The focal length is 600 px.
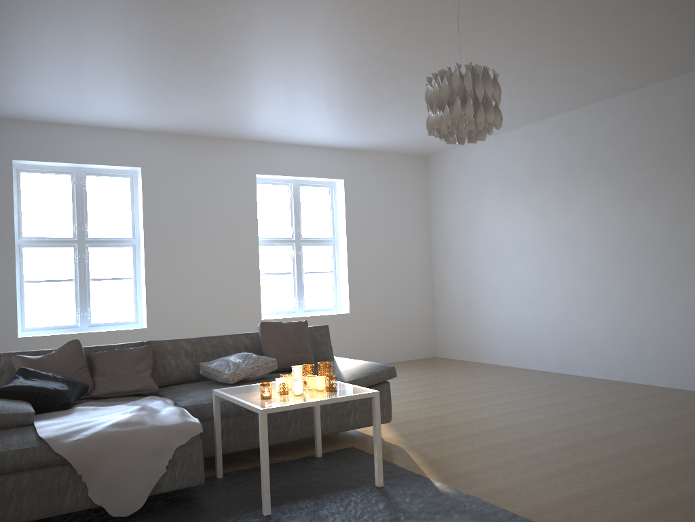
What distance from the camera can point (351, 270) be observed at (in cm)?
771

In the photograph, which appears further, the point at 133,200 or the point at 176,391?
the point at 133,200

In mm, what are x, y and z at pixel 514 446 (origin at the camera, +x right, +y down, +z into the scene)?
(1061, 1117, 3831)

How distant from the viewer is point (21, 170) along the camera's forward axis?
6.04 m

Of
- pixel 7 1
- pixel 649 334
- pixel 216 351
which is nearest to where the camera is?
pixel 7 1

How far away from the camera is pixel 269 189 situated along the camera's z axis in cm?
745

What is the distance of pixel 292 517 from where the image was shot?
2.80m

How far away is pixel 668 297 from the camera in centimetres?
549

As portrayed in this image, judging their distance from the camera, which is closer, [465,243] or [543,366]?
[543,366]

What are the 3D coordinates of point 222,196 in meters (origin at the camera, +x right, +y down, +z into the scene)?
(-1.43, -0.84, 6.87)

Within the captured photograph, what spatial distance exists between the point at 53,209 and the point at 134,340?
5.18ft

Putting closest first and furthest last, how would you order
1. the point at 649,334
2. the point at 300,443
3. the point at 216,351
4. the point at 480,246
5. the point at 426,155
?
the point at 300,443 → the point at 216,351 → the point at 649,334 → the point at 480,246 → the point at 426,155

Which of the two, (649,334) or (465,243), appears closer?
(649,334)

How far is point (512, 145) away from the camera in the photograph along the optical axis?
7050 mm

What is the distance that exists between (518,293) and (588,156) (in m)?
1.74

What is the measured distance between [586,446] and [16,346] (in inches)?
200

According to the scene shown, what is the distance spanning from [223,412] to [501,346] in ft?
14.9

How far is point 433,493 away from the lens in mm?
3035

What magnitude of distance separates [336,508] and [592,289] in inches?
168

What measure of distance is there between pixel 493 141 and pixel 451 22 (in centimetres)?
348

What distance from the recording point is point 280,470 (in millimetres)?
3529

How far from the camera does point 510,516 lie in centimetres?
270

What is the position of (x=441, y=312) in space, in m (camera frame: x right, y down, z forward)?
(1.29, 0.57, 8.24)
